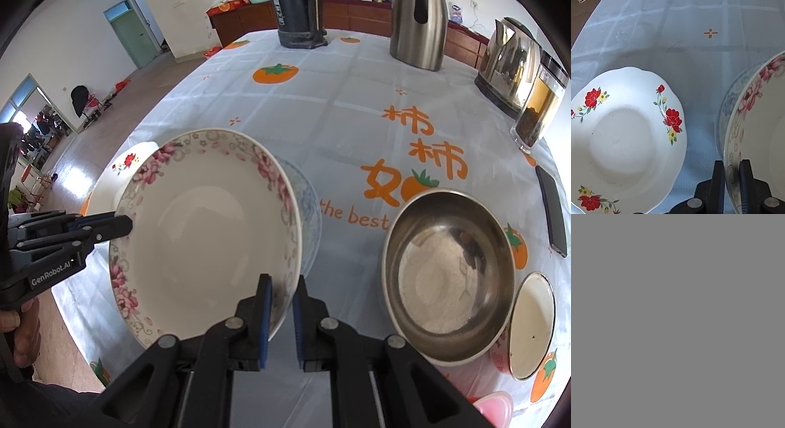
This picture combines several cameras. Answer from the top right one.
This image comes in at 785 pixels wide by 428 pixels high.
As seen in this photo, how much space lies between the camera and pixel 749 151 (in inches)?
4.94

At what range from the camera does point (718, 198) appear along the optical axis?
0.079 metres

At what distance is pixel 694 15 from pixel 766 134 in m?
0.244

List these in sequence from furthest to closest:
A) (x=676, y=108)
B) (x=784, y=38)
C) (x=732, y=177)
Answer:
(x=784, y=38) > (x=676, y=108) > (x=732, y=177)

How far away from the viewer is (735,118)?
11.6 centimetres

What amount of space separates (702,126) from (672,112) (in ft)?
0.126

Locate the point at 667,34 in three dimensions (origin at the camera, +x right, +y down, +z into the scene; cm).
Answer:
(-2.2, -11.3, 28.4)

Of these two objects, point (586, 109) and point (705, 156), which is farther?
point (586, 109)

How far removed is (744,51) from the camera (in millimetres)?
242

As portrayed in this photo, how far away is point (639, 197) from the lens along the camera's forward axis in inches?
6.88

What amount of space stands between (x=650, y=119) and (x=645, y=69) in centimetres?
8.0

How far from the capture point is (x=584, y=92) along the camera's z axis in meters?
0.235

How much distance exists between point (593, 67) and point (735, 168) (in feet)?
0.899

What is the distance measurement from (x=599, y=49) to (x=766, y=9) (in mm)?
305

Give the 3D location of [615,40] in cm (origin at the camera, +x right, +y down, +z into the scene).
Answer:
(-11.6, -11.6, 30.9)

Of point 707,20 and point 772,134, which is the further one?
point 707,20

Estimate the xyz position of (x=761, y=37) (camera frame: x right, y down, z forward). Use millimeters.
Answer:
(119, -106, 247)

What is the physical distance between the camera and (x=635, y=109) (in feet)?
0.761

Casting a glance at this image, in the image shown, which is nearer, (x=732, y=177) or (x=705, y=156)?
(x=732, y=177)

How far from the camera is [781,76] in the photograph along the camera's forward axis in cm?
12.6

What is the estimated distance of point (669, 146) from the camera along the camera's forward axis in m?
0.187

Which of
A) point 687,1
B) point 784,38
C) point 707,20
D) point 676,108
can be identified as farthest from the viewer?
point 687,1

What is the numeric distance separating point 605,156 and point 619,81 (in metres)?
0.094
